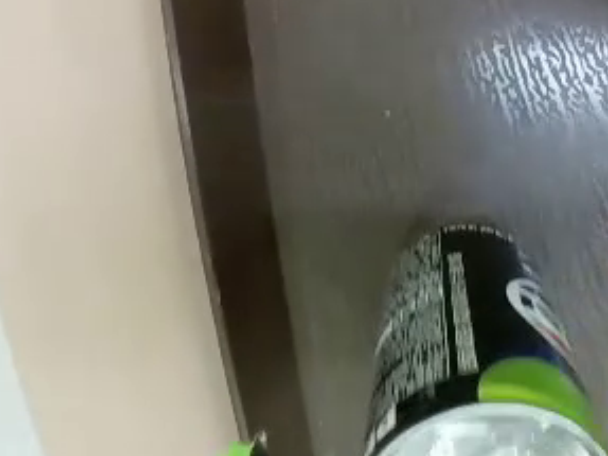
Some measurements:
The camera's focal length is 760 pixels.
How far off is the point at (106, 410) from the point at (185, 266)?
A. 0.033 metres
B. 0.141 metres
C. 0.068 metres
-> C. 0.068 metres
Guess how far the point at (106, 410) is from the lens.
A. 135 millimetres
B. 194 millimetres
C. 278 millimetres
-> C. 278 millimetres
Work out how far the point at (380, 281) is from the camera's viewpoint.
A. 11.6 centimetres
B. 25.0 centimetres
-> B. 25.0 centimetres
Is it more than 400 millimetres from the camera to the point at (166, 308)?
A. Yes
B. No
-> B. No
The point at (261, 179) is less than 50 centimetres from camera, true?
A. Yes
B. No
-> A. Yes
